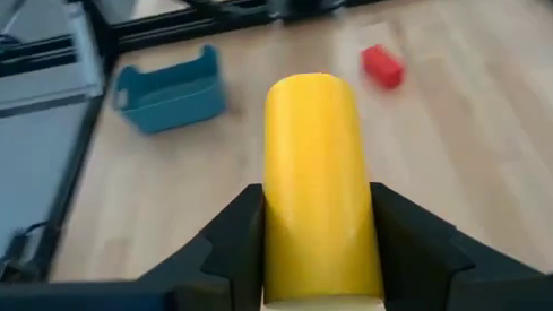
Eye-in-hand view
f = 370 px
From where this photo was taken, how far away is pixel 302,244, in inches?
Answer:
3.4 in
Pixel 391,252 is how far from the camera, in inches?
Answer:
3.4 in
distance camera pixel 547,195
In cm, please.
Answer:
37.0 cm
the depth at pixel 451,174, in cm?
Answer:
40.2 cm
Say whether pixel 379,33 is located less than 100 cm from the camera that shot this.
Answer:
yes
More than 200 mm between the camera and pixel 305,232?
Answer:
no
